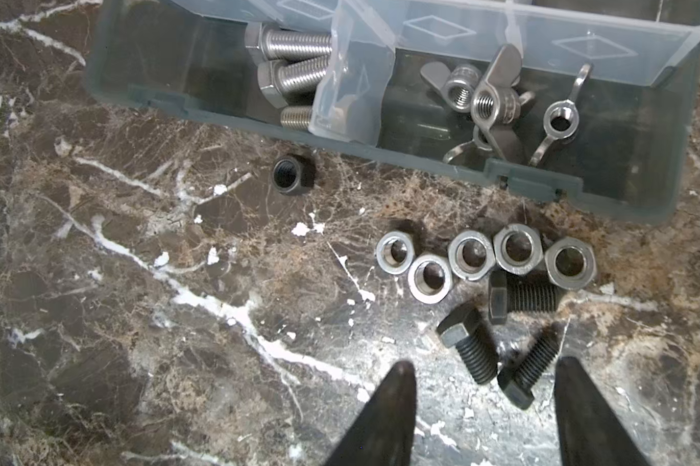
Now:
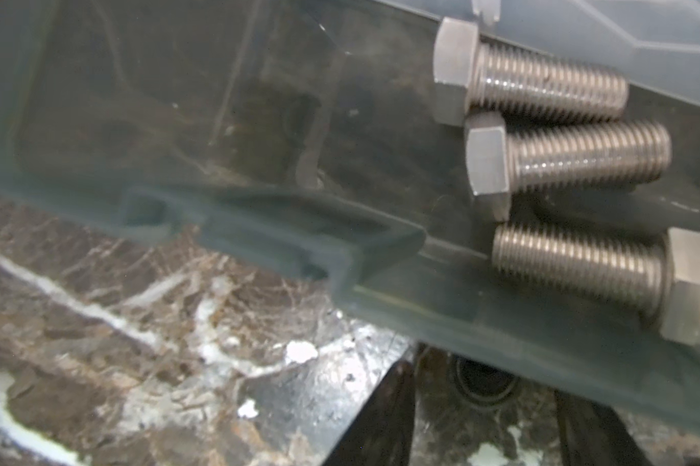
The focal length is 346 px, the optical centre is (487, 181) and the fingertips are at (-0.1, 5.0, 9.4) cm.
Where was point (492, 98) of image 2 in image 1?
[276, 52]
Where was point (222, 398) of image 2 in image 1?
[187, 216]
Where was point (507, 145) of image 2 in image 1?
[276, 69]
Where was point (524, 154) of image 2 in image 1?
[284, 72]
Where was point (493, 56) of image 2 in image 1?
[274, 35]
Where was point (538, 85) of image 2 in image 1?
[293, 44]
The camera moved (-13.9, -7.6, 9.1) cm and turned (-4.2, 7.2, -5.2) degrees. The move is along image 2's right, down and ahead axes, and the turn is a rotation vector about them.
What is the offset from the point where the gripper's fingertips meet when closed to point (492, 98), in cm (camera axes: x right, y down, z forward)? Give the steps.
Same point in image 1: (276, 52)
Lens distortion: small
With the camera's turn undone = (276, 52) rotated by (4.2, -7.2, 5.2) degrees = (218, -15)
Disparity in x = 218 − 492 = -274 px
Pixels from centre = 218 − 487 = -269 px
Depth = (focal length × move right − pixels from centre × move ahead) ÷ disparity = (346 × (-13.9) − (-269) × 9.1) ÷ (-274) = (-4809.4 − (-2447.9)) ÷ (-274) = -2361.5 ÷ (-274) = 8.6 cm
Right of the camera ≈ 0.1 cm
Down from the camera ≈ -1.9 cm
Offset = (right, down, depth) − fingertips = (0.1, -1.9, 8.6) − (-0.1, 5.0, 9.4) = (0.2, -6.9, -0.8) cm
Between the fingers? no
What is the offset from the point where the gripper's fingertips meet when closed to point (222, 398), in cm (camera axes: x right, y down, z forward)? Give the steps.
Same point in image 1: (187, 216)
Lens distortion: small
With the camera's turn undone = (187, 216) rotated by (4.2, -7.2, 5.2) degrees = (101, 160)
Disparity in y = 160 − 398 = -238 px
Pixels from centre = 160 − 181 = -21 px
Depth = (focal length × move down − pixels from centre × move ahead) ÷ disparity = (346 × (-7.6) − (-21) × 9.1) ÷ (-238) = (-2629.6 − (-191.1)) ÷ (-238) = -2438.5 ÷ (-238) = 10.2 cm
Right of the camera ≈ -7.8 cm
Down from the camera ≈ 6.0 cm
Offset = (right, down, depth) − fingertips = (-7.8, 6.0, 10.2) − (-0.1, 5.0, 9.4) = (-7.7, 1.0, 0.8) cm
Between the fingers? no
